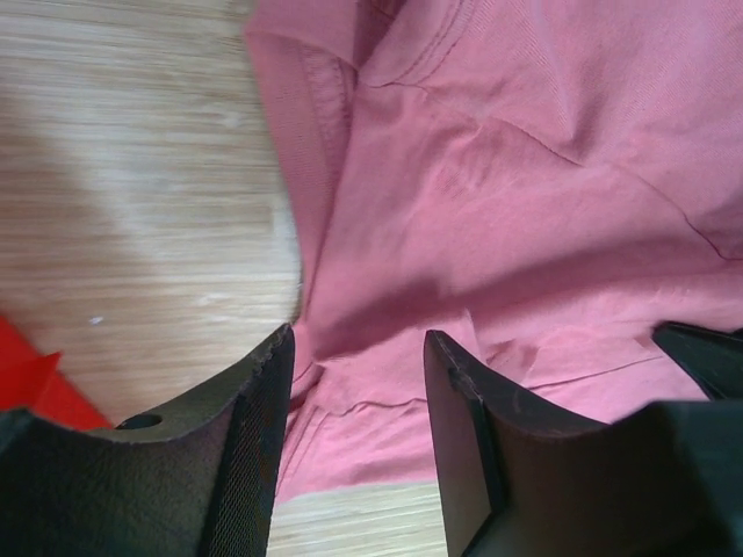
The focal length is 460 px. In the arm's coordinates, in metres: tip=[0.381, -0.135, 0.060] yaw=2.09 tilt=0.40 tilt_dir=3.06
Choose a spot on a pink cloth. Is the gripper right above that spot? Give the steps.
Pink cloth: pixel (514, 171)
Spot straight below the gripper: (340, 279)
Error right in the picture ≈ 0.063 m
Error up in the picture ≈ 0.042 m
Picture right, in the arm's axes = (cos(yaw), sin(yaw)) = (cos(2.09), sin(2.09)) = (-0.496, 0.868)
Picture up, in the arm's axes = (-sin(yaw), cos(yaw)) = (-0.868, -0.496)
Move = error right · picture right + error up · picture up = 0.063 · (-0.496, 0.868) + 0.042 · (-0.868, -0.496) = (-0.068, 0.034) m
New position = tip + move = (0.381, -0.135) + (-0.068, 0.034) = (0.313, -0.101) m
Length of the move = √((-0.068)² + 0.034²) = 0.076 m
Lined up (within 0.02 m)? 0.076 ≥ 0.02, so no
